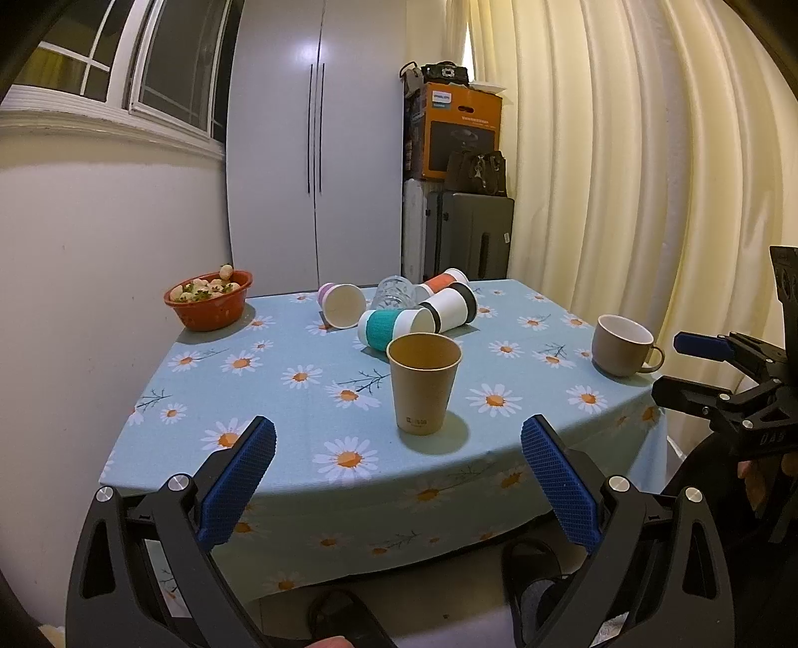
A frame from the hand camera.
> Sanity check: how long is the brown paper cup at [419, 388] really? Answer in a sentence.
A ruler laid along the brown paper cup at [419, 388] would read about 10.2cm.
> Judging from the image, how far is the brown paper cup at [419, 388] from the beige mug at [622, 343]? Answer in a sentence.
Measured in 3D, the distance from the brown paper cup at [419, 388] to the beige mug at [622, 343] is 30.9cm.
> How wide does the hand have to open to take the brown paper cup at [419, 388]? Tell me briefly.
Width-wise, the brown paper cup at [419, 388] comes in at 5.8cm.
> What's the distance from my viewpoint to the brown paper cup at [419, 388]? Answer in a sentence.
The range from the camera to the brown paper cup at [419, 388] is 26.8cm.
